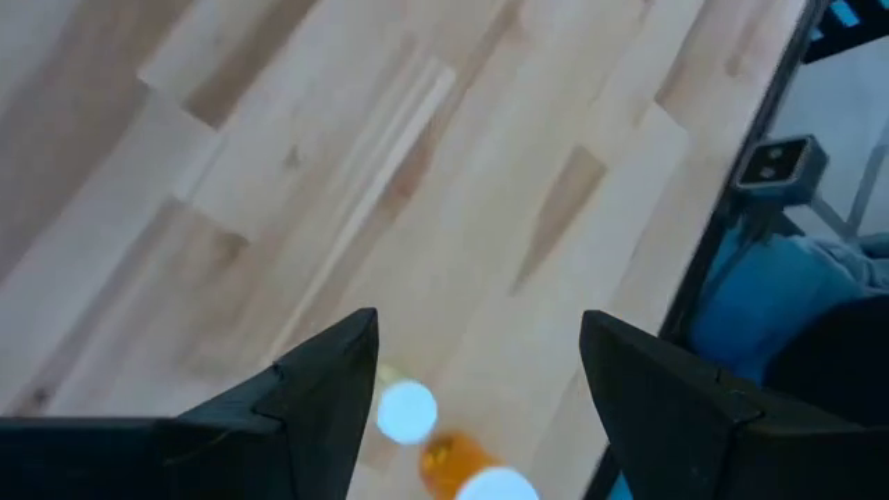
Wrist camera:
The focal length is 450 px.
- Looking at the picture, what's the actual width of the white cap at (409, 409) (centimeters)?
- 2.8 centimeters
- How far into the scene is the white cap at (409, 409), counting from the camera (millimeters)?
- 215 millimeters
